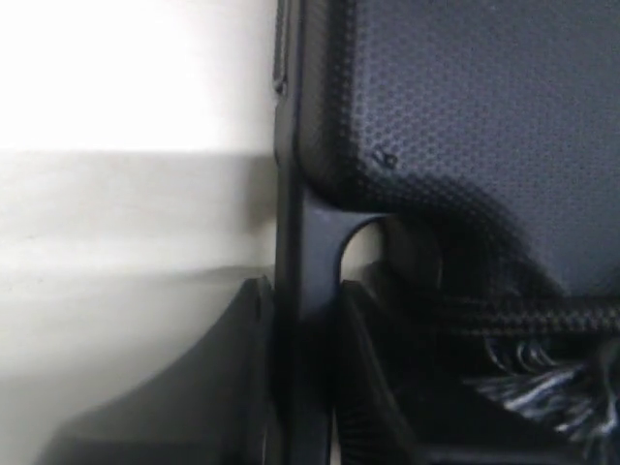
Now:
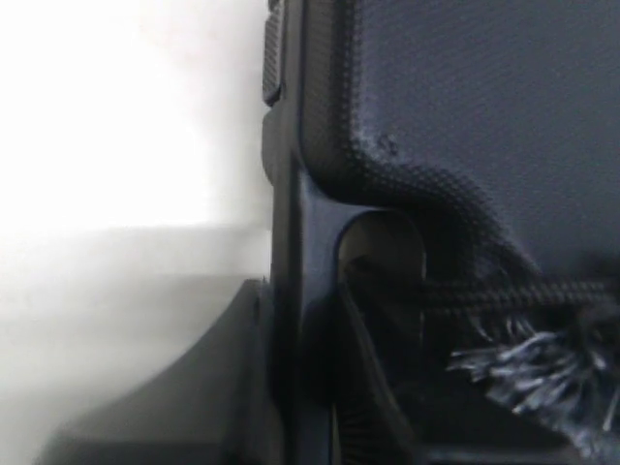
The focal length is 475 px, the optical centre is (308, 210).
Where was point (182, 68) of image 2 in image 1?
out of view
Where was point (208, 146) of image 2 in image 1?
[204, 33]
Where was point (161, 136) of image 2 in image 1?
[140, 15]
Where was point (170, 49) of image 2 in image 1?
out of view
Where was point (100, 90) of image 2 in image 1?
out of view
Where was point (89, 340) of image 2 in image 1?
[59, 279]
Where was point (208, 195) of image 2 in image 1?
[205, 98]
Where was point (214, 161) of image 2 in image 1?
[212, 53]
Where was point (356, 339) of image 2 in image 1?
on the gripper
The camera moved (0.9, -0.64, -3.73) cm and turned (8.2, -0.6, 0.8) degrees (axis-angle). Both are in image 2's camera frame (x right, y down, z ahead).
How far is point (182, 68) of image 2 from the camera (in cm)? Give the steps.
Match in image 1: out of view, so can't triangulate
Estimated depth ≈ 18.6 cm
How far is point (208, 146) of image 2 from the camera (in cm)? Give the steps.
Match in image 1: (204, 33)
Lens distortion: small
Corrected for the turn = (204, 33) rotated by (-8.2, 0.6, -0.8) degrees = (211, 109)
Parallax in y = 109 - 146 = -37 px
Pixels from centre = 109 - 210 = -101 px
Depth = (focal length × move down - pixels from centre × move ahead) / parallax = (475 × (-0.64) - (-101) × (-3.73)) / (-37) = (-304 - 376.73) / (-37) = -680.73 / (-37) = 18.4 cm
